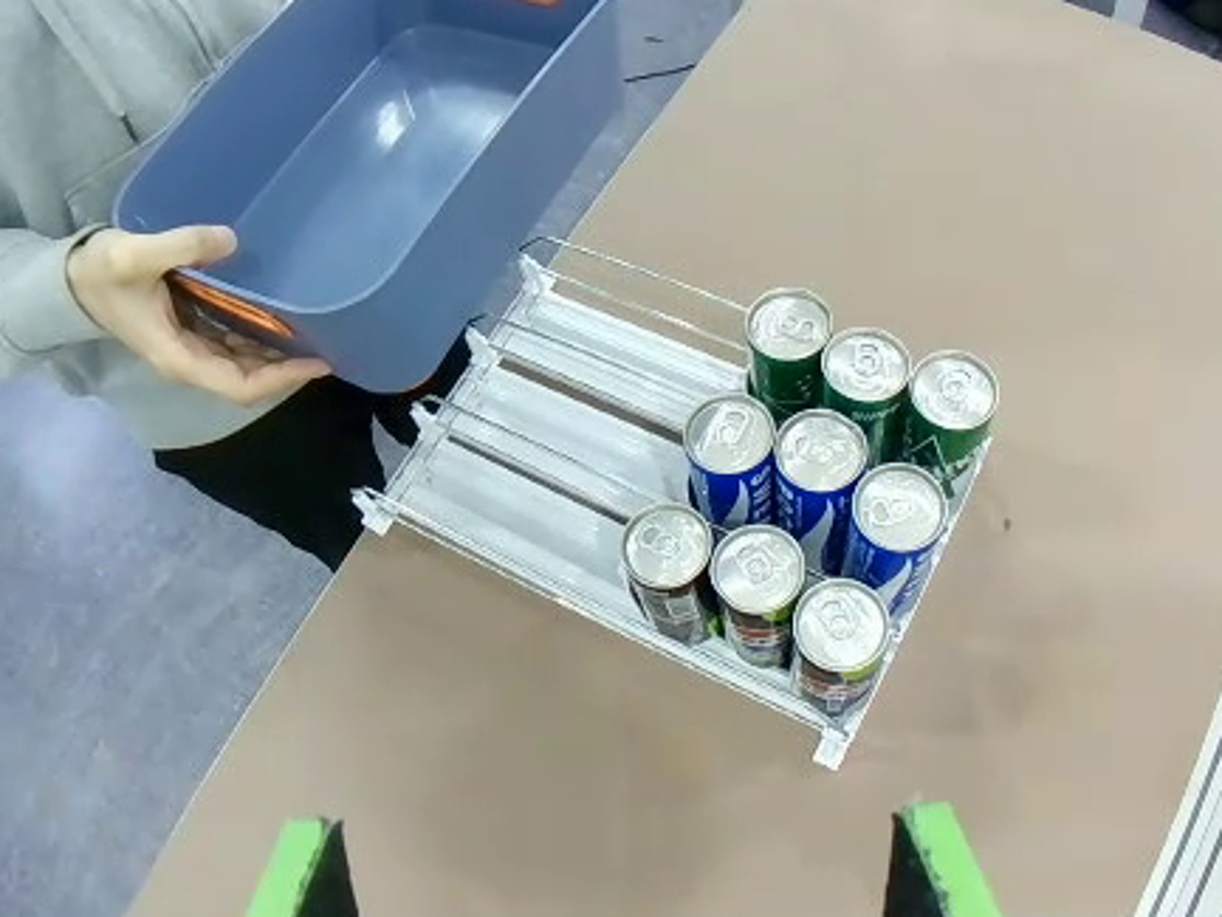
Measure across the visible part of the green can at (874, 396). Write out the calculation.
True size ≈ 4.9 cm
Edge pixels: (822, 396), (907, 396)
Size in the image = 907 − 822 = 85 px
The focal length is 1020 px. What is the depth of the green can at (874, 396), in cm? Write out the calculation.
Depth = focal length × true size / size in the image = 1020 × 4.9 / 85 = 58.8 cm
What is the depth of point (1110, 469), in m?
0.666
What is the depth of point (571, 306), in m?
0.779
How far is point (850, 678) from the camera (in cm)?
53.5
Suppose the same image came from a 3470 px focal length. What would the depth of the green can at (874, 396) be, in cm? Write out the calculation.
Depth = focal length × true size / size in the image = 3470 × 4.9 / 85 = 200.0 cm
